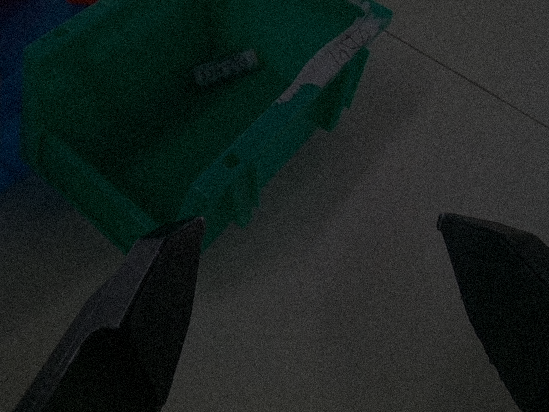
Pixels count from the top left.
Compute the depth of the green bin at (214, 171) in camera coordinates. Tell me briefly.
15.4 cm.
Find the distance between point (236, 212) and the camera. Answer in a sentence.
Point (236, 212) sits about 19.0 cm away.
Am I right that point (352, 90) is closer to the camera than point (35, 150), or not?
no
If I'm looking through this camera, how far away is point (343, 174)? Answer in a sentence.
Its depth is about 22.9 cm.
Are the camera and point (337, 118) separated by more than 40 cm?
no
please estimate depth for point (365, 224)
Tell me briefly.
Somewhere near 21.5 cm.
